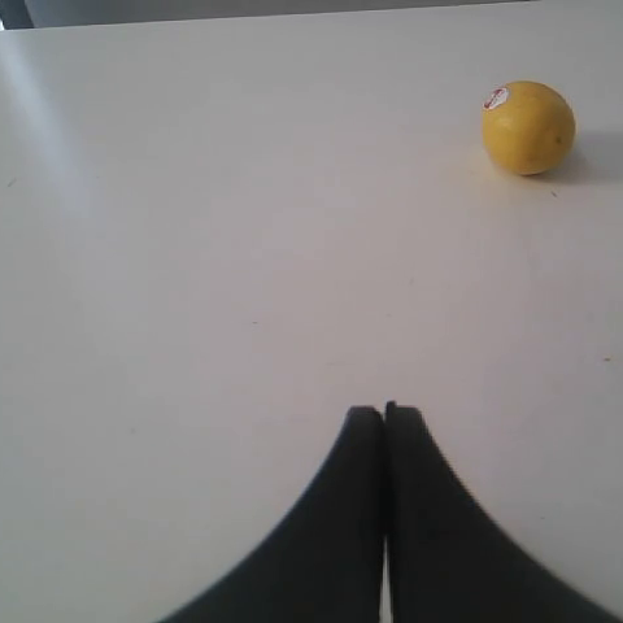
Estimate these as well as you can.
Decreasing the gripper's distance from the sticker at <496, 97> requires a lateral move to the right.
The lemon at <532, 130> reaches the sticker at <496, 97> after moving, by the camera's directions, 0.018 metres left, 0.024 metres up and 0.017 metres forward.
